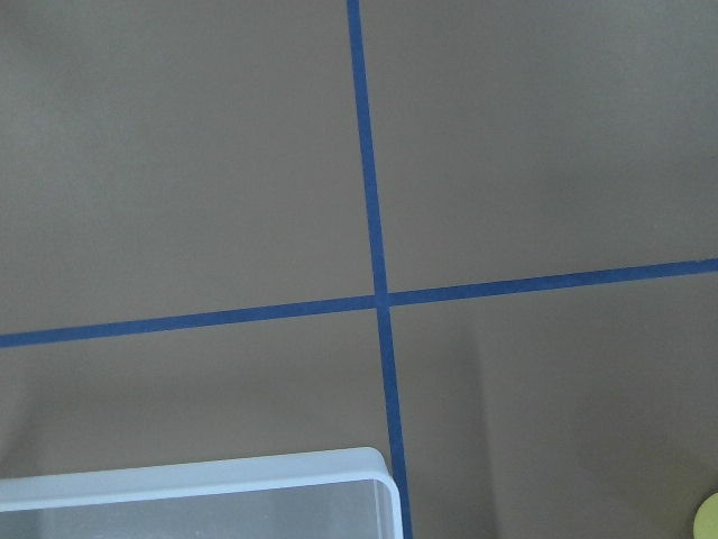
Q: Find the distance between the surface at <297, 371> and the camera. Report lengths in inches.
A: It's roughly 16.1 in from the lens.
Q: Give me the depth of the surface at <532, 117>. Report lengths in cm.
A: About 43.2 cm from the camera.
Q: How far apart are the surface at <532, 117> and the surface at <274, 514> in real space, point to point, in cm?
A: Looks like 37.5 cm.
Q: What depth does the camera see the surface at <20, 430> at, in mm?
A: 410 mm.
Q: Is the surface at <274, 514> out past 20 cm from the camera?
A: yes
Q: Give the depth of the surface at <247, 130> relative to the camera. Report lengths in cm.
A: Approximately 44.0 cm.
